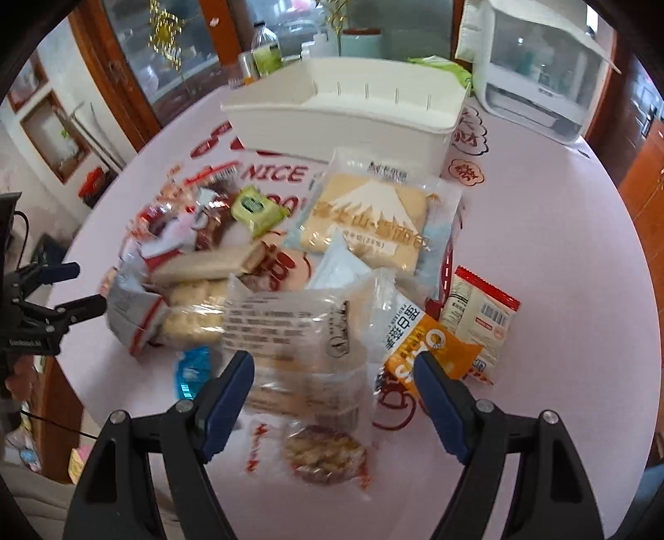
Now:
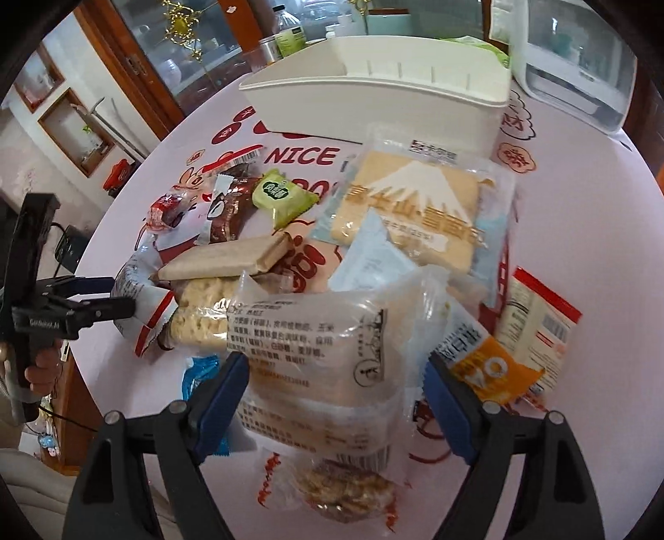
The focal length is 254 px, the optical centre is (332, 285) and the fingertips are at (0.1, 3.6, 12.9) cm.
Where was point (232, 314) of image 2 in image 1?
[227, 308]
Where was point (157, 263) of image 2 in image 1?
[145, 270]
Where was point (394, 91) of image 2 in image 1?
[355, 120]
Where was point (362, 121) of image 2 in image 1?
[328, 145]
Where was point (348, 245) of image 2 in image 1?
[316, 253]
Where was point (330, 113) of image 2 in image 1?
[300, 136]
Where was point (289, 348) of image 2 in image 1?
[276, 332]
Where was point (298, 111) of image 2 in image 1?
[273, 134]
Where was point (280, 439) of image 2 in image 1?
[267, 409]
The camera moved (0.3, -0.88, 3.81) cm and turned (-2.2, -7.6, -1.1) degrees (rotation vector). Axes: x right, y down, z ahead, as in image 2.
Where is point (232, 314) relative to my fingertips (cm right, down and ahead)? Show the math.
Match in image 1: (227, 308)
Lens distortion: too large to triangulate
Depth ≈ 12.3 cm
Right of the camera ≈ -5.2 cm
Down from the camera ≈ 1.5 cm
Offset = (right, down, depth) − fingertips = (-5.2, 1.5, 12.3) − (0.1, 3.6, 12.9) = (-5.3, -2.1, -0.6) cm
Between the fingers? no
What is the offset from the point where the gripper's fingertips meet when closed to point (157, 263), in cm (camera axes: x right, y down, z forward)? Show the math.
Match in image 1: (145, 270)
Lens distortion: too large to triangulate
Depth ≈ 21.5 cm
Right of the camera ≈ -17.9 cm
Down from the camera ≈ -2.3 cm
Offset = (right, down, depth) − fingertips = (-17.9, -2.3, 21.5) − (0.1, 3.6, 12.9) = (-18.0, -5.9, 8.6) cm
Between the fingers? no
